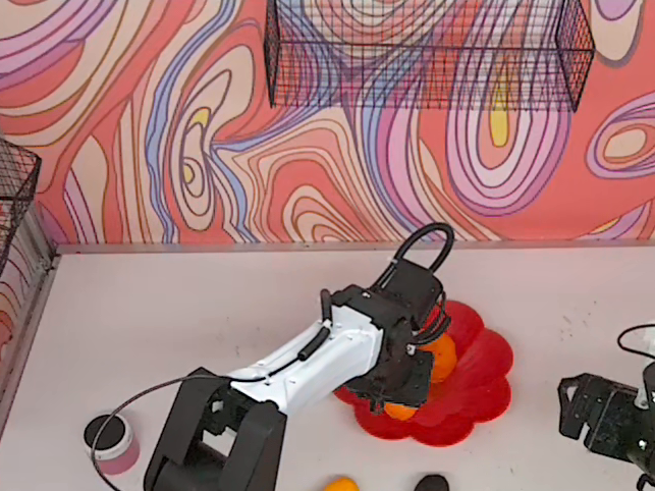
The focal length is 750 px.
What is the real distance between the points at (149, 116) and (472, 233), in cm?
54.9
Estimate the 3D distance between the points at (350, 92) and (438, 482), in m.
0.560
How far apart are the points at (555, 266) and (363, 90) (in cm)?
42.7
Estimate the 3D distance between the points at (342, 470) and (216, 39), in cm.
60.0
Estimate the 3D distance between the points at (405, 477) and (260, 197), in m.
0.524
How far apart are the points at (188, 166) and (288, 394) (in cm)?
65.7
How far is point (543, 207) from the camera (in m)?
1.233
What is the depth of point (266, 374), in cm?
63.3
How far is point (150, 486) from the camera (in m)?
0.615
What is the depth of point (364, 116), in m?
1.109
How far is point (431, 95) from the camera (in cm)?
108.8
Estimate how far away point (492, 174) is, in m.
1.185
